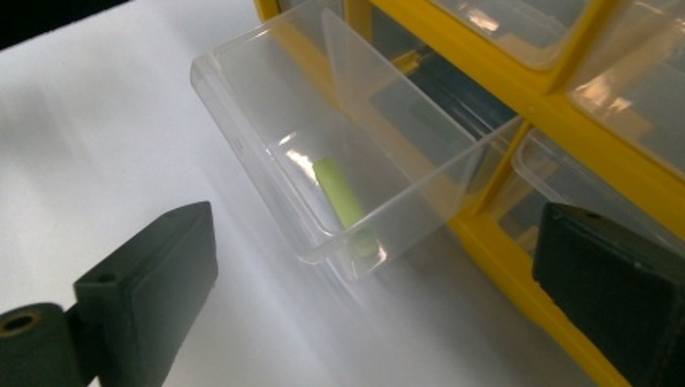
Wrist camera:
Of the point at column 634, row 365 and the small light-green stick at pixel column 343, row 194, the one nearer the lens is the point at column 634, row 365.
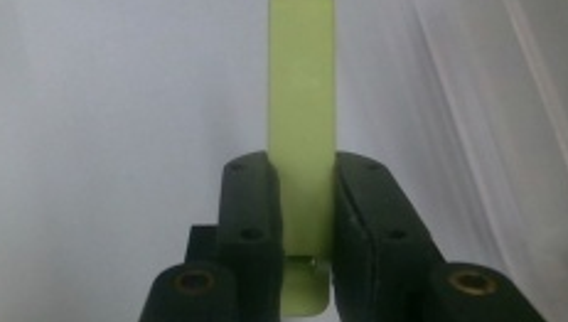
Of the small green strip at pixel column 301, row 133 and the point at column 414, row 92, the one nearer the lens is the small green strip at pixel column 301, row 133.
